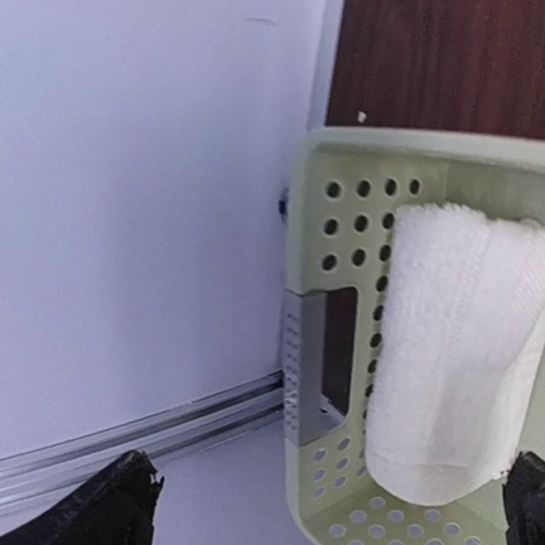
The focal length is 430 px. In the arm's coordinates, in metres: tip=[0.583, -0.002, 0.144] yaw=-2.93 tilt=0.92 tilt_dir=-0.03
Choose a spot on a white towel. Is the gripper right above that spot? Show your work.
White towel: pixel (473, 281)
Where the gripper would land: (527, 360)
Offset right in the image ≈ -0.013 m
Offset up in the image ≈ 0.035 m
Image right, in the arm's axes = (cos(yaw), sin(yaw)) = (cos(-2.93), sin(-2.93)) = (-0.978, -0.210)
Image up, in the arm's axes = (-sin(yaw), cos(yaw)) = (0.210, -0.978)
Move = offset right × image right + offset up × image up = -0.013 × (-0.978, -0.210) + 0.035 × (0.210, -0.978) = (0.020, -0.032) m
Goal = tip + move = (0.583, -0.002) + (0.020, -0.032) = (0.603, -0.034) m
Distance to move = √(0.020² + (-0.032)²) = 0.038 m
Lined up (within 0.02 m)? 0.038 ≥ 0.02, so no
